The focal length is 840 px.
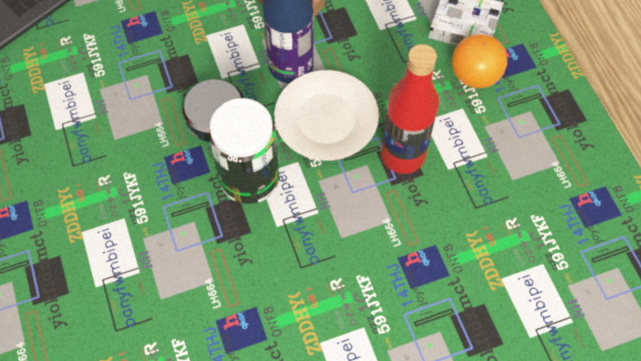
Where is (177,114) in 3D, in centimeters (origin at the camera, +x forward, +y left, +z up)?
(115.4, 19.8, 9.1)

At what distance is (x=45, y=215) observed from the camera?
1087 millimetres

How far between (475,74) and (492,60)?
29mm

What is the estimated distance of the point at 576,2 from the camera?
7.556ft

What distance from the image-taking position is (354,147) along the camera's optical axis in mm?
1116

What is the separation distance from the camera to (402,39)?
47.58 inches

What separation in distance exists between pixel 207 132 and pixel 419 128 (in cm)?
28.6

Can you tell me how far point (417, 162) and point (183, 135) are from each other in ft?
1.044

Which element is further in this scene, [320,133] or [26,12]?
[26,12]

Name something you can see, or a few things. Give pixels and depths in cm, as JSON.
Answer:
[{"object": "jar", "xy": [244, 150], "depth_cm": 96.5}, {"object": "box", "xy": [463, 17], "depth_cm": 119.2}, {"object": "bottle", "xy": [288, 25], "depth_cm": 105.4}]

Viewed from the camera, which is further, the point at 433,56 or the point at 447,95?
the point at 447,95

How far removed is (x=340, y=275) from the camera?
105.4cm

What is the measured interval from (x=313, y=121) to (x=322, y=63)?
3.84 inches

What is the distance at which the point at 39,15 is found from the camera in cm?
121.2

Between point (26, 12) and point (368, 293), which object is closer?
point (368, 293)

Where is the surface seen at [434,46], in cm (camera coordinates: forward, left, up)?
(120.4, -16.3, 19.2)

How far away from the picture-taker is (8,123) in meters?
1.146

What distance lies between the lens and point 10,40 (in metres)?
1.200
